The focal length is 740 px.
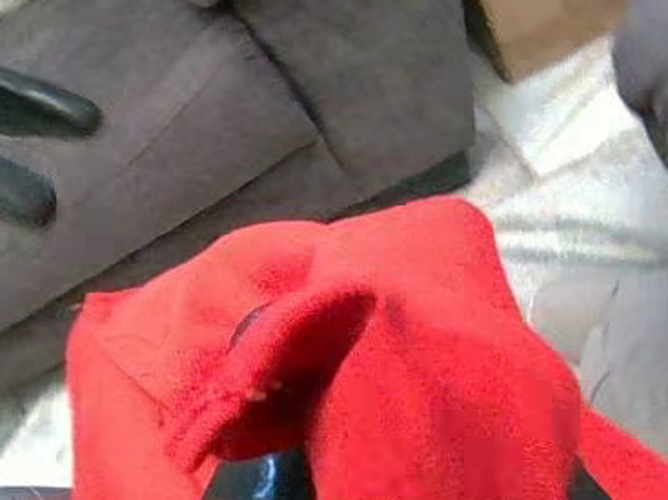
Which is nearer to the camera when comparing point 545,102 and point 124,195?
point 124,195

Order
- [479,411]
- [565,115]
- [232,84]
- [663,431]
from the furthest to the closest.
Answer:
[565,115] > [232,84] > [663,431] > [479,411]

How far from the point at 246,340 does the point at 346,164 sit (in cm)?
87.7

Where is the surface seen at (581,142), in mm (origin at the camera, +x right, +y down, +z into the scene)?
(316, -137, 967)

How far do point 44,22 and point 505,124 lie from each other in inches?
24.97

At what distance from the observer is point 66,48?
88.3 cm

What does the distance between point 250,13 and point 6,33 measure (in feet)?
1.38

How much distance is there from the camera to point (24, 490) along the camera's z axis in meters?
0.31

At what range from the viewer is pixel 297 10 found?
791 mm

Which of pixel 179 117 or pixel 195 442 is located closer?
pixel 195 442

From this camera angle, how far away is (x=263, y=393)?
63 millimetres

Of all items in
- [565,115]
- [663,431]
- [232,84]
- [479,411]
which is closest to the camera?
[479,411]

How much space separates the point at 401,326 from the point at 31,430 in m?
1.25

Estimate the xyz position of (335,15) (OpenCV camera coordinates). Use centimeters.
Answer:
(0.0, -25.2, 80.1)

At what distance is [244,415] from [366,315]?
0.01 m

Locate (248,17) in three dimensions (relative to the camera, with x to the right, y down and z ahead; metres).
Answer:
(-0.093, -0.249, 0.791)

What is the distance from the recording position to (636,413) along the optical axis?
0.56m

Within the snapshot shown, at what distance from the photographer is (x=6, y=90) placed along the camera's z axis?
0.968 ft

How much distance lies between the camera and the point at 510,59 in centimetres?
104.7

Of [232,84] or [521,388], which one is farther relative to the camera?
[232,84]

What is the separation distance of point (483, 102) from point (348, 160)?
0.891 feet

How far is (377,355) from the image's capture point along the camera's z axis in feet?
0.20

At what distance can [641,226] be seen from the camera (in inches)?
33.95
